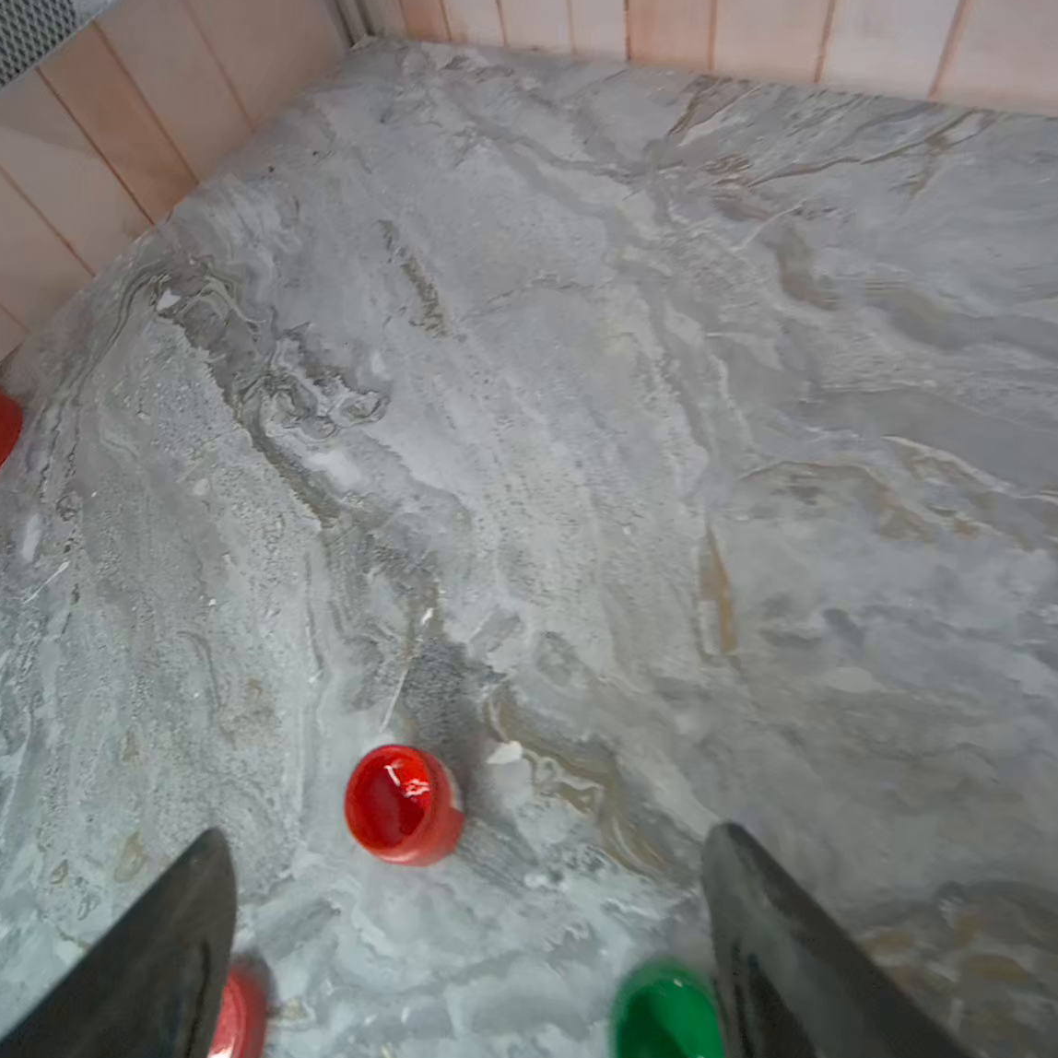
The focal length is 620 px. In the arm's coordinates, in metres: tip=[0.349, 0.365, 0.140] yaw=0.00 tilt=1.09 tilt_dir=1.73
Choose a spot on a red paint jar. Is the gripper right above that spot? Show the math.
Red paint jar: at (404, 797)
Going straight down, the gripper lands at: (594, 914)
Error right in the picture ≈ -0.060 m
Error up in the picture ≈ 0.032 m
Picture right, in the arm's axes = (cos(yaw), sin(yaw)) = (cos(0.00), sin(0.00)) = (1.000, 0.000)
Picture up, in the arm's axes = (-sin(yaw), cos(yaw)) = (0.000, 1.000)
Move = error right × picture right + error up × picture up = -0.060 × (1.000, 0.000) + 0.032 × (0.000, 1.000) = (-0.060, 0.032) m
New position = tip + move = (0.349, 0.365) + (-0.060, 0.032) = (0.289, 0.397) m
Length of the move = √((-0.060)² + 0.032²) = 0.068 m
Lined up (within 0.02 m)? 0.068 ≥ 0.02, so no
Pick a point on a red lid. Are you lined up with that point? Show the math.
Red lid: at (238, 1031)
Going straight down, the gripper lands at: (594, 914)
Error right in the picture ≈ -0.119 m
Error up in the picture ≈ -0.030 m
Picture right, in the arm's axes = (cos(yaw), sin(yaw)) = (cos(0.00), sin(0.00)) = (1.000, 0.000)
Picture up, in the arm's axes = (-sin(yaw), cos(yaw)) = (0.000, 1.000)
Move = error right × picture right + error up × picture up = -0.119 × (1.000, 0.000) + (-0.030) × (0.000, 1.000) = (-0.119, -0.030) m
New position = tip + move = (0.349, 0.365) + (-0.119, -0.030) = (0.230, 0.335) m
Length of the move = √((-0.119)² + (-0.030)²) = 0.123 m
Lined up (within 0.02 m)? 0.123 ≥ 0.02, so no
